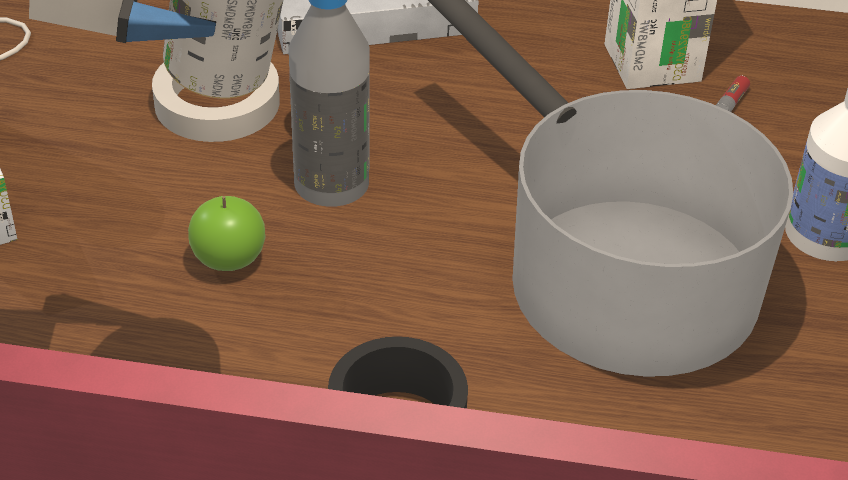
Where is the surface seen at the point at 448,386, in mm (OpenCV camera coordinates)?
(17, 102, 1032)

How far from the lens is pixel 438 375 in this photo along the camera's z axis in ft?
3.41

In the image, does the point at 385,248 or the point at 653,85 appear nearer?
the point at 385,248

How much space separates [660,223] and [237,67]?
1.490ft

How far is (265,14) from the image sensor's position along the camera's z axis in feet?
2.83

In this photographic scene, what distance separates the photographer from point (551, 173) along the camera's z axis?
117.2 cm

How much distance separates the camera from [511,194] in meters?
1.24

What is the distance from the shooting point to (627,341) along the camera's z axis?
1066mm

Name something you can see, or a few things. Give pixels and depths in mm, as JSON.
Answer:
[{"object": "battery", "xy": [734, 93], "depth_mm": 1324}]

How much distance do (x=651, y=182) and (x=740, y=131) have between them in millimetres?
101

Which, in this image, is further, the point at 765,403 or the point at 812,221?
the point at 812,221

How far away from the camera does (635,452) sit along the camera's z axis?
0.60 metres

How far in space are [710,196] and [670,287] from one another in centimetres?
19.1

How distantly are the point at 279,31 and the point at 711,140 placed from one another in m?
0.44

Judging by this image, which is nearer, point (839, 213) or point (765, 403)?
point (765, 403)

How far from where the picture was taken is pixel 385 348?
3.408ft

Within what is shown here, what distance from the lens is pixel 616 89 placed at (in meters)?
1.35

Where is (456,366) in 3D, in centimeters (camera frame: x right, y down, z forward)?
(2.3, 8.8, 102.7)
